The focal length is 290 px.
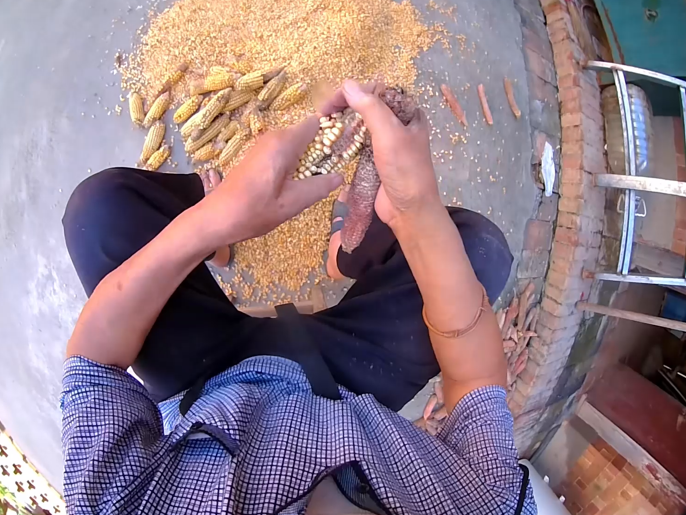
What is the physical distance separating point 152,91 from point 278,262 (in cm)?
59.8

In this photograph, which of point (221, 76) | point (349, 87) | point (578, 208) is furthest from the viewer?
point (578, 208)

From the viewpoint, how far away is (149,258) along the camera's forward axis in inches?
7.47

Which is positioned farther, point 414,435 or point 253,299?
point 253,299

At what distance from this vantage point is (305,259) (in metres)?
0.749

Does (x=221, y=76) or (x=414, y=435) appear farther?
(x=221, y=76)

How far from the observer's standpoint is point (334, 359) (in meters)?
0.371

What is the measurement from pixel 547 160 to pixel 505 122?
245 mm

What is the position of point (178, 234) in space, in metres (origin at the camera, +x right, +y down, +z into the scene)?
(-0.125, -0.016, 0.191)

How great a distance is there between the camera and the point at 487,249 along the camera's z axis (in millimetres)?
292

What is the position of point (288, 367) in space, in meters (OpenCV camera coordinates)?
(-0.069, 0.142, 0.346)

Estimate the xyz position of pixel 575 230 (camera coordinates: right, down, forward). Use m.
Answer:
(0.847, -0.090, 0.776)

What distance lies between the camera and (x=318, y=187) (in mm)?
226

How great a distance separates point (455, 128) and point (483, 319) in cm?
66.4

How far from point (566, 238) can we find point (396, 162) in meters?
1.012

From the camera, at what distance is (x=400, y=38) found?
627 mm

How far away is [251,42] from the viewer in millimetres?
555

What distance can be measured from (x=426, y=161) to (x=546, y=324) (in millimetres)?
1064

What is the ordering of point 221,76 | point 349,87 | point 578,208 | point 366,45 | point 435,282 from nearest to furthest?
point 349,87 < point 435,282 < point 221,76 < point 366,45 < point 578,208

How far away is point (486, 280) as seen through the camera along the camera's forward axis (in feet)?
0.973

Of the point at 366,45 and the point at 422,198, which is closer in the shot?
the point at 422,198

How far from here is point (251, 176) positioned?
0.645 feet

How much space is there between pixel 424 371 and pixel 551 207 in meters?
0.905
